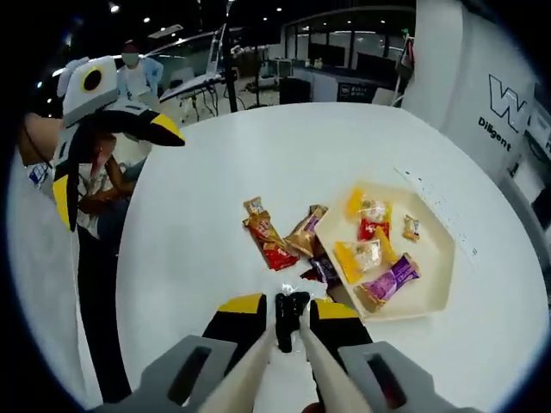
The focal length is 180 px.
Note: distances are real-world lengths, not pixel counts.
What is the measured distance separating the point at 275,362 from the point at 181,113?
12.520 feet

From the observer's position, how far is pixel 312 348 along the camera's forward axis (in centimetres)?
6.0

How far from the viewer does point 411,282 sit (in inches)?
7.18

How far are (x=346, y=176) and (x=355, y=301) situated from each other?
23.0 cm

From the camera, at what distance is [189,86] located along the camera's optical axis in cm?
51.4

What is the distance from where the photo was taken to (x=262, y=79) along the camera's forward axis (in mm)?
3341

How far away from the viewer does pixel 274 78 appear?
134.94 inches

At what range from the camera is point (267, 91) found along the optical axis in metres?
3.370

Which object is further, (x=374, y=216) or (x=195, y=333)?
(x=374, y=216)

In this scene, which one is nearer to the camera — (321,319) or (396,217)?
(321,319)

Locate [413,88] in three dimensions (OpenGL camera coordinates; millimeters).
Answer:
(1700, 1687, -1532)

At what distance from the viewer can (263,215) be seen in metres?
0.245

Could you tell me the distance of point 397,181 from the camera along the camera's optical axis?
31.5 centimetres

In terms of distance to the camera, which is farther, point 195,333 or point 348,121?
point 348,121

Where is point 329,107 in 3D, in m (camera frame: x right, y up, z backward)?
(0.158, 0.394, -0.580)

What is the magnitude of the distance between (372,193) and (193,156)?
0.387m

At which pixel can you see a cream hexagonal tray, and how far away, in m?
[430, 297], 0.158 m

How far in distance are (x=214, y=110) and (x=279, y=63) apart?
7.917 feet
